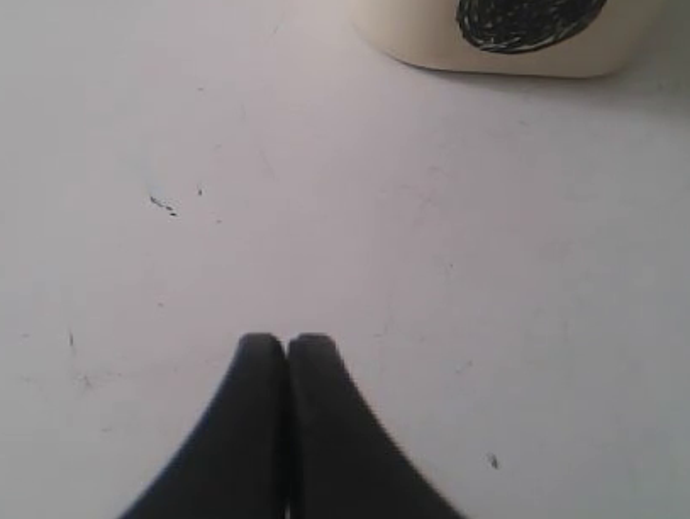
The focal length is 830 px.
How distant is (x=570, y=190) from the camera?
37.1cm

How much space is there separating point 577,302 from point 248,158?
0.141 metres

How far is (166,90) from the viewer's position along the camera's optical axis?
370 mm

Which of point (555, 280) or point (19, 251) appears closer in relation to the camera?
point (19, 251)

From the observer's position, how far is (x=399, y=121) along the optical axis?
1.259ft

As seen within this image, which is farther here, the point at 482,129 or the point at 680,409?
the point at 482,129

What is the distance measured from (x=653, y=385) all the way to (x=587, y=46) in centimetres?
17.5

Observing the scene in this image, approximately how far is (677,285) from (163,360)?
0.659ft

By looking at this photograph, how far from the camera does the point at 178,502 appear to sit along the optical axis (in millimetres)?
77

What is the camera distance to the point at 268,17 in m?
0.425

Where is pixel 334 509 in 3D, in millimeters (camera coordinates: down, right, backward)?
(22, -1, -78)

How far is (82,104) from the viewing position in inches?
13.89

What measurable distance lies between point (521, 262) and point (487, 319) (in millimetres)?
36

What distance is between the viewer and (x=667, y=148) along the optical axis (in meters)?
0.403

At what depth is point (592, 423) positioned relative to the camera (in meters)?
0.289

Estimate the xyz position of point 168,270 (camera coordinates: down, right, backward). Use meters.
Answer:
(0.004, -0.064, -0.299)

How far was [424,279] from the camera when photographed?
0.319 meters

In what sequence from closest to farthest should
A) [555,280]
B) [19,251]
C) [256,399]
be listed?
[256,399], [19,251], [555,280]

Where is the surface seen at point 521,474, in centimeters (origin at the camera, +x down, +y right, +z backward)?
(6.5, 5.3, -27.0)

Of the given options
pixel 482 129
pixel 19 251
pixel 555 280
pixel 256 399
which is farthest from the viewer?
pixel 482 129

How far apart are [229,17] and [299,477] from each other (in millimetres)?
363

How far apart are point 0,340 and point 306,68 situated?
0.662 feet
